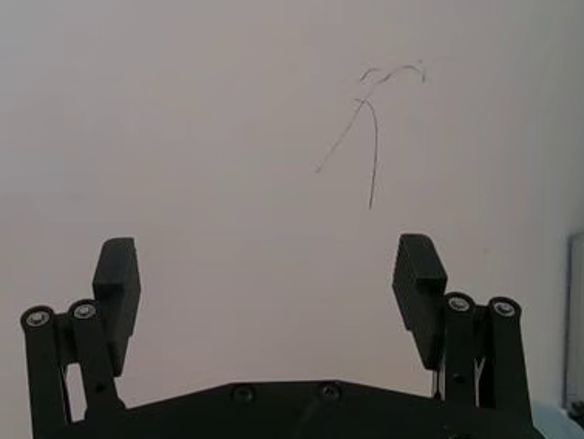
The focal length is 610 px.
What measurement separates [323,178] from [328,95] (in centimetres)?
6.9

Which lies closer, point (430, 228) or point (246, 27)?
point (246, 27)

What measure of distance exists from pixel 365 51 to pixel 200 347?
0.28 meters

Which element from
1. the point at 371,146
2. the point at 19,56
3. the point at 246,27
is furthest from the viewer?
the point at 371,146

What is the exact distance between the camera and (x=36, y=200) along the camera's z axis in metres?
0.35

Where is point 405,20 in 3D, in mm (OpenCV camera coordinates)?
(103, -181, 555)

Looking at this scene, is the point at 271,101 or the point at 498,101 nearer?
the point at 271,101

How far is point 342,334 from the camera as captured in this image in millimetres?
569

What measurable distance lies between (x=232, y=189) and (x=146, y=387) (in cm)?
15.2

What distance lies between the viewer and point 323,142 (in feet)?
1.65

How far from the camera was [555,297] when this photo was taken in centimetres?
86.1

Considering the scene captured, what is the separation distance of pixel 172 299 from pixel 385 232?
0.24m

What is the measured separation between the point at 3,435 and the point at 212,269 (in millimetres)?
171

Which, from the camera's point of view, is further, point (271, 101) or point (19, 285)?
point (271, 101)

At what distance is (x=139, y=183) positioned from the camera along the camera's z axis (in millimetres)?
391

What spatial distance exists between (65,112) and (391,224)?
33.5 centimetres

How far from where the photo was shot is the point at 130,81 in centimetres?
37.5

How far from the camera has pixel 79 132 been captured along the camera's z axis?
0.36 m

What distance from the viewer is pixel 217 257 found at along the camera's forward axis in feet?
1.46

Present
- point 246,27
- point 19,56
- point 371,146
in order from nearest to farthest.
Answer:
1. point 19,56
2. point 246,27
3. point 371,146

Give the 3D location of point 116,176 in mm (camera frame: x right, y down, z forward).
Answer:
(-111, -27, 379)

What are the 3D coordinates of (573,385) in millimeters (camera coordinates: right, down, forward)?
(408, 240, 907)

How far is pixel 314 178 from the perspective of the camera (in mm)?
503
